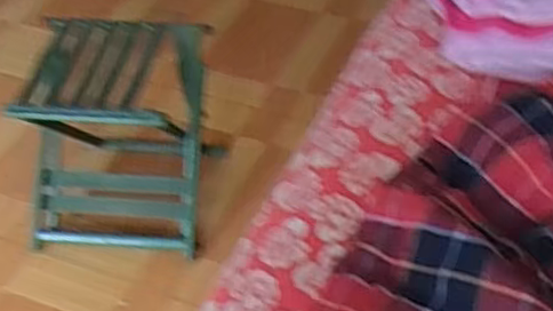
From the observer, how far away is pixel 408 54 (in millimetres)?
1269

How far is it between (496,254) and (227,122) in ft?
3.272

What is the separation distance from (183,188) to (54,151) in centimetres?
28.2

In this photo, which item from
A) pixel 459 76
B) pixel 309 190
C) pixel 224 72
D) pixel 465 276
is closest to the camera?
pixel 465 276

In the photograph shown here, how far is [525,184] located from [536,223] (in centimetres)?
5.1

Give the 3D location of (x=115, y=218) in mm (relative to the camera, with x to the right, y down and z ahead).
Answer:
(-329, 130, 1555)

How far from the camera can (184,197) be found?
1.532m

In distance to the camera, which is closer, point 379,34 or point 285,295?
point 285,295

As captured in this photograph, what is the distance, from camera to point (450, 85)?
46.92 inches

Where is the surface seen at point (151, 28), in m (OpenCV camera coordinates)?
(-0.251, -0.255, 1.512)

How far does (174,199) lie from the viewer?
1536mm

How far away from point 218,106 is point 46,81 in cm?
45.2

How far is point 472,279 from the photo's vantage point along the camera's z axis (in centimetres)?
84.3

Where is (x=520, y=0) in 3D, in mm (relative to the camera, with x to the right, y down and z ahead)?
(374, -237, 1144)

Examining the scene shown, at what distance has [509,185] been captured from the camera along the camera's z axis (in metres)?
0.965

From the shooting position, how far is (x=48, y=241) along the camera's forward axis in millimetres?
1555

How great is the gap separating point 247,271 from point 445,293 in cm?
26.4

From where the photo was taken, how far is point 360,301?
0.857 metres

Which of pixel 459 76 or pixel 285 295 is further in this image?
pixel 459 76

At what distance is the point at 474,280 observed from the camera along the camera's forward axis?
84.0cm

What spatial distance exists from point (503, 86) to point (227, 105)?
743 mm

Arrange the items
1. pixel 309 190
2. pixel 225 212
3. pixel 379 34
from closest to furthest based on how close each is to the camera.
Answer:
1. pixel 309 190
2. pixel 379 34
3. pixel 225 212

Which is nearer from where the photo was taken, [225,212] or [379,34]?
[379,34]
